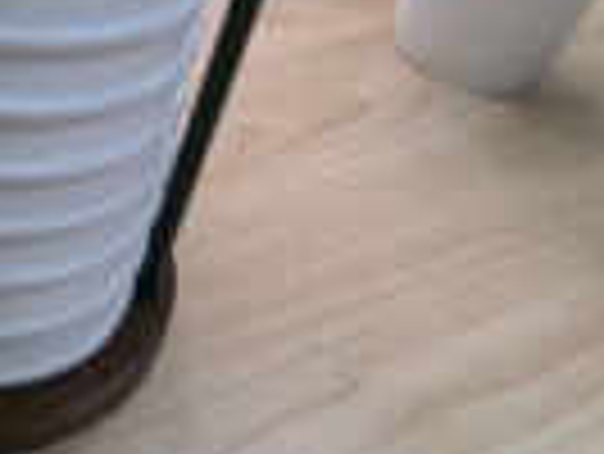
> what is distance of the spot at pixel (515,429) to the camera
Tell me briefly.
It's about 25.8 centimetres away.
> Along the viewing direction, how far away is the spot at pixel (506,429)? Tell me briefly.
25.7 centimetres.
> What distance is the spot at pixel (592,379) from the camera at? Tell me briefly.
I'd estimate 28.0 centimetres.
